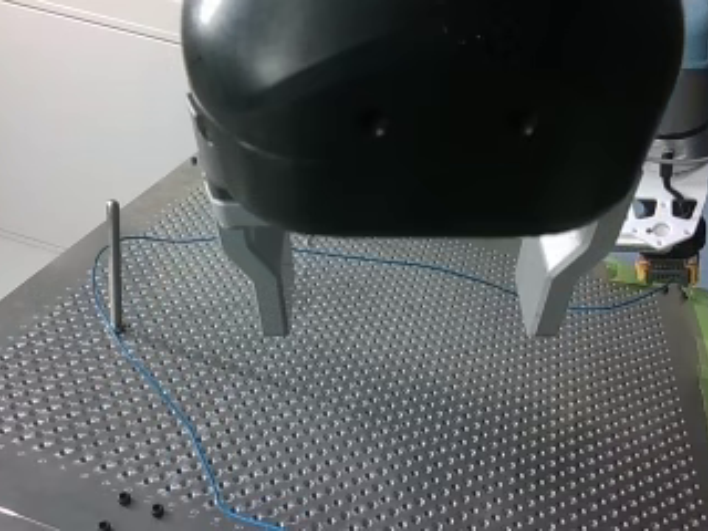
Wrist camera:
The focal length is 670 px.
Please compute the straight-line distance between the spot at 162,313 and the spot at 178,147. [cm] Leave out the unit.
101.6
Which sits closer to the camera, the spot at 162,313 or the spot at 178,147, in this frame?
spot at 162,313
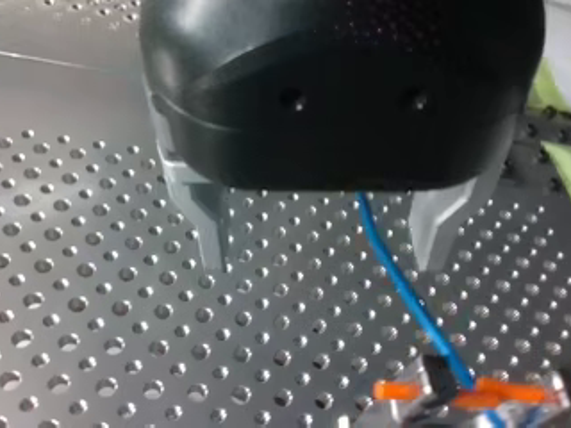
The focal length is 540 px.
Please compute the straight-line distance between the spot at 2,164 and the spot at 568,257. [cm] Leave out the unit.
35.4
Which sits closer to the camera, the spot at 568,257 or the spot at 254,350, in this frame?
spot at 254,350
